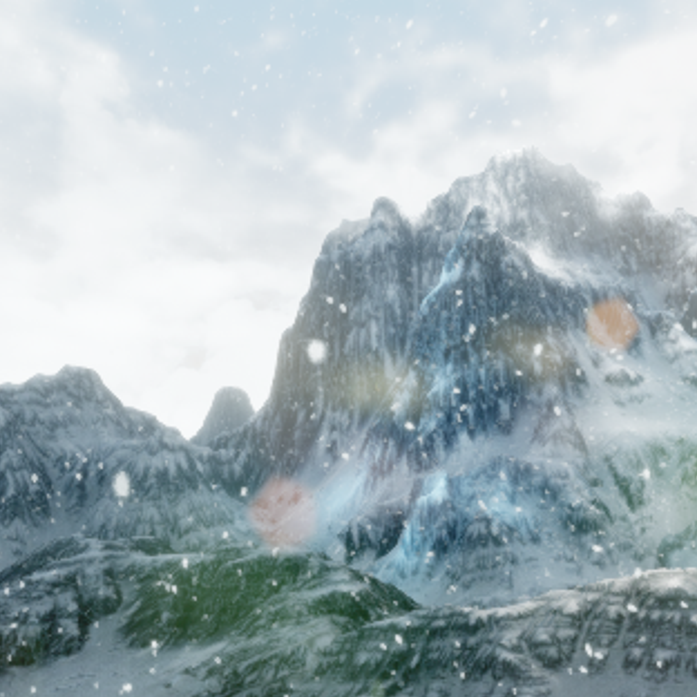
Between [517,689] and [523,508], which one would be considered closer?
[517,689]

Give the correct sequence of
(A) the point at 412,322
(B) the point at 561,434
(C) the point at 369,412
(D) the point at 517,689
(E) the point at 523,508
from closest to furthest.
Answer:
(D) the point at 517,689 < (E) the point at 523,508 < (B) the point at 561,434 < (C) the point at 369,412 < (A) the point at 412,322

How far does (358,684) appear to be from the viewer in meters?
12.0

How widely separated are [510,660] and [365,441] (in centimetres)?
2915

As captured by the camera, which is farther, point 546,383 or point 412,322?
point 412,322

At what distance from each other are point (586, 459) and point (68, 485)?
22.8m

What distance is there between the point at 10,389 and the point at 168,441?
8668mm

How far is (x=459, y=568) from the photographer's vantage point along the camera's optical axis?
2135 cm

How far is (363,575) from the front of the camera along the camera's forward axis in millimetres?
16456

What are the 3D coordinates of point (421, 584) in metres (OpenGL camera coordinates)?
(2.44, -7.70, -22.63)

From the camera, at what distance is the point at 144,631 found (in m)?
16.1

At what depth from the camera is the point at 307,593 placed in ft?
50.2

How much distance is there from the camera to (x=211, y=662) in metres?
13.8

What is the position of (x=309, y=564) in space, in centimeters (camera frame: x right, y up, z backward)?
(-80, -503, -1657)

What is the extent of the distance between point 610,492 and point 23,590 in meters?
18.2

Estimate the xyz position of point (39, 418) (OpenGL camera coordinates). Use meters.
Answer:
(-14.23, -3.55, -36.85)

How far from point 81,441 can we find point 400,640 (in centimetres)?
2792

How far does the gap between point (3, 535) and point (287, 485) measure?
16906 millimetres

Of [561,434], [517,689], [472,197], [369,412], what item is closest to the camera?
[517,689]

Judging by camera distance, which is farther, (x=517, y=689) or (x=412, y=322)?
(x=412, y=322)

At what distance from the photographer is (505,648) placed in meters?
11.5

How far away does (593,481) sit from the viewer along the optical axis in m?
24.8

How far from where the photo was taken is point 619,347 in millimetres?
38463
